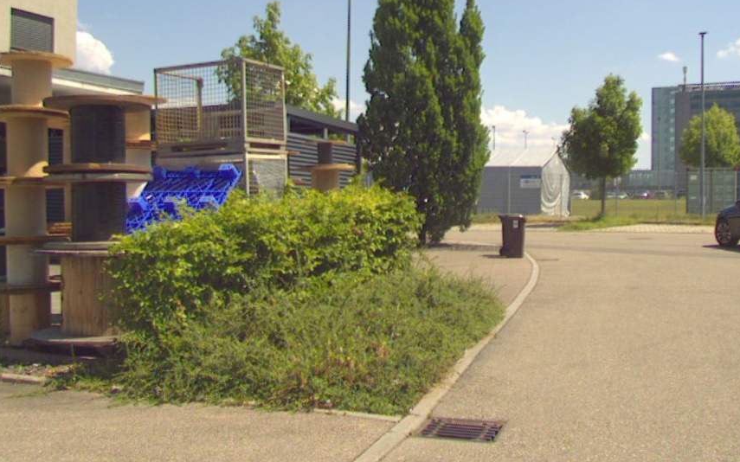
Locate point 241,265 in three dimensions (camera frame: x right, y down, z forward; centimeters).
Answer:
(-107, 27, 728)

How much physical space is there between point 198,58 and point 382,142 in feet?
43.6

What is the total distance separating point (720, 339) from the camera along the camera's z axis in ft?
27.1

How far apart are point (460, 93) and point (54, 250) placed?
1580cm

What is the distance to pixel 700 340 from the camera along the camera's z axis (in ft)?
26.7

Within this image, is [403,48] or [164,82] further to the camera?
[403,48]

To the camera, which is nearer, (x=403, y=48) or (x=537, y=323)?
(x=537, y=323)

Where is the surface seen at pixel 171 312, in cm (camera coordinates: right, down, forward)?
(-158, 63, 693)

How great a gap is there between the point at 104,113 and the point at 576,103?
2995 centimetres

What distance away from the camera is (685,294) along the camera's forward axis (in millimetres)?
11696

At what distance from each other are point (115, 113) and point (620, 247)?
1573cm

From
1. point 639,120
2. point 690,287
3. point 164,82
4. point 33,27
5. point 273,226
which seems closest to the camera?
point 273,226

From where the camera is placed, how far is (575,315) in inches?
395

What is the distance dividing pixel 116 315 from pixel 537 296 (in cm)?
602

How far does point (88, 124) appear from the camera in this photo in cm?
797

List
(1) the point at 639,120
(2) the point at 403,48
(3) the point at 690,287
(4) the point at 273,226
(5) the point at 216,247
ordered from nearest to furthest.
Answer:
(5) the point at 216,247, (4) the point at 273,226, (3) the point at 690,287, (2) the point at 403,48, (1) the point at 639,120

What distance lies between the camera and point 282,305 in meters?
7.30

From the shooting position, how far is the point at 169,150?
9566 mm

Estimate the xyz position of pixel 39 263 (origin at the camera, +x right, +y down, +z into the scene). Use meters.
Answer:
(-3.26, 0.30, 8.54)

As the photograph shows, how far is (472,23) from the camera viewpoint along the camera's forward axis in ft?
73.5

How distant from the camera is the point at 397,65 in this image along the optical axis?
22.4 m

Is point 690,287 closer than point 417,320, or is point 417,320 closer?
point 417,320

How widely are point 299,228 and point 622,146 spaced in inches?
1156
